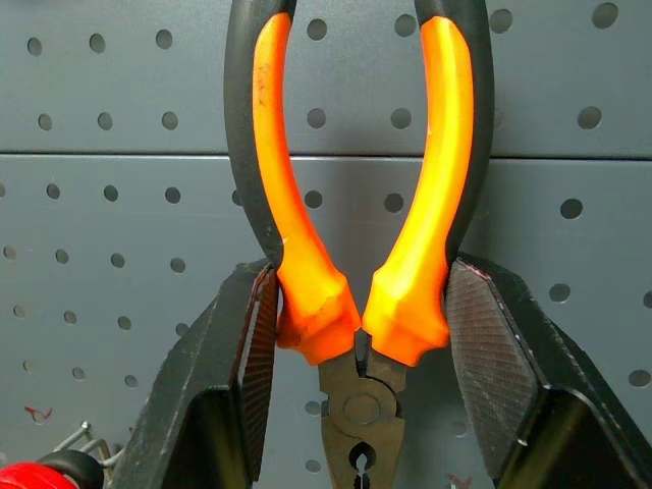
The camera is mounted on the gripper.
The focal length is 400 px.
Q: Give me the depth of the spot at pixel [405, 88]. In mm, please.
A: 114 millimeters
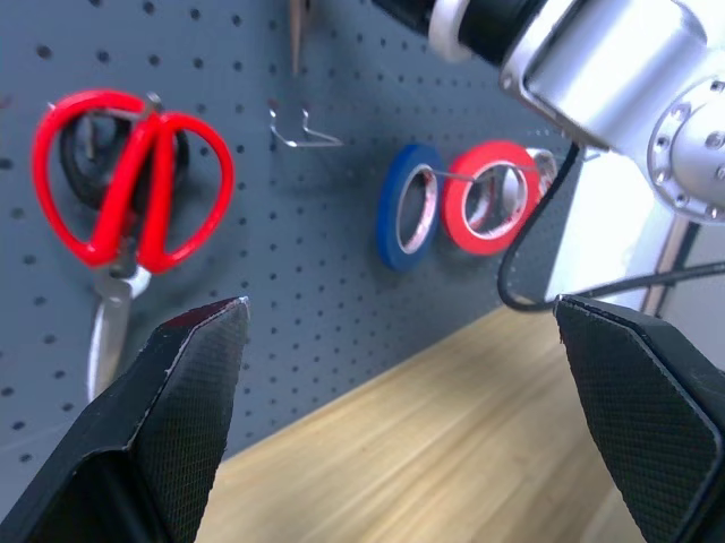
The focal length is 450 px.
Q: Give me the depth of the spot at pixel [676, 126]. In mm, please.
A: 171 millimeters
